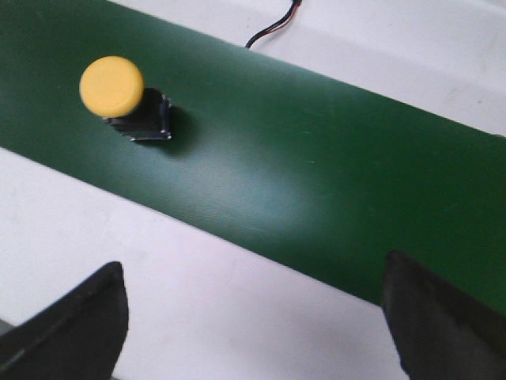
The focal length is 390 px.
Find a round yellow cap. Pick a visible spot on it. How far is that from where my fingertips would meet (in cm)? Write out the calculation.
Where the fingertips would meet: pixel (260, 287), depth ~ 11.7 cm
Round yellow cap: pixel (111, 86), depth ~ 22.1 cm
Ahead = object depth - fingertip depth = 22.1 - 11.7 = 10.4 cm
Right of the fingertips ~ -8.1 cm
Down from the fingertips ~ -8.5 cm
Distance = sqrt(ahead**2 + right**2 + down**2) = sqrt(10.4**2 + (-8.1)**2 + (-8.5)**2) = 15.7 cm
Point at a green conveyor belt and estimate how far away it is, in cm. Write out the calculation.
Position in the image: (315, 172)
Opposite edges: (224, 237), (285, 63)
Size in the image = sqrt((285 - 224)**2 + (237 - 63)**2) = 184 px
True size ~ 14.2 cm
Distance from the camera = focal length * true size / size in the image = 390 * 14.2 / 184 = 30.1 cm
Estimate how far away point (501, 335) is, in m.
0.07
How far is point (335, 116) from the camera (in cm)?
29.6
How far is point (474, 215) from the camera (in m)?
0.28
